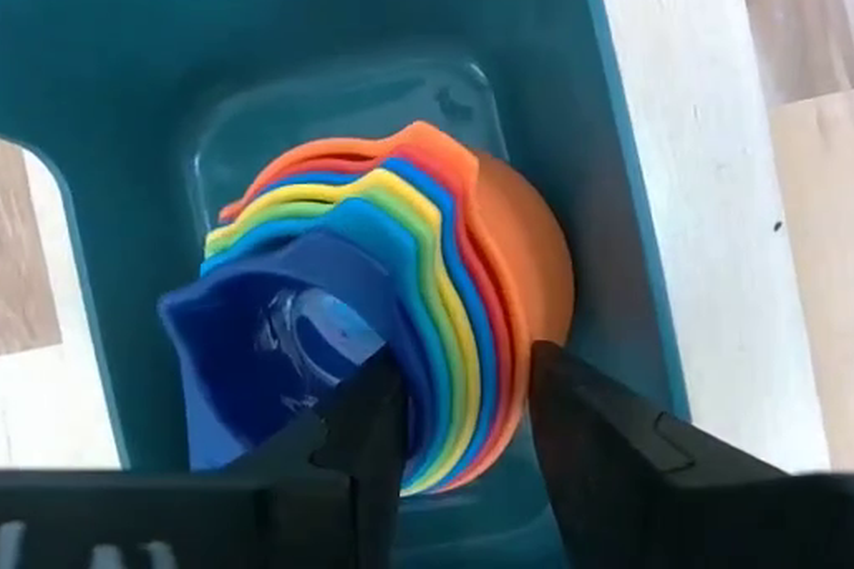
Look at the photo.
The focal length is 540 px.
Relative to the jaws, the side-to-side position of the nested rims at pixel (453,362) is 0.5 cm left.
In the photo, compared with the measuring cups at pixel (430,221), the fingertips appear lower.
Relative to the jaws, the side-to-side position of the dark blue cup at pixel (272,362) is 4.2 cm left.
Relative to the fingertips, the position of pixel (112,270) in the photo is higher.
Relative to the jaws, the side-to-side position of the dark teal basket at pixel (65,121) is 10.4 cm left.
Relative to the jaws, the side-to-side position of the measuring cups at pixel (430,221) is 0.9 cm left.
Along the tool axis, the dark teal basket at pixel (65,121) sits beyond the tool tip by 5.0 cm.
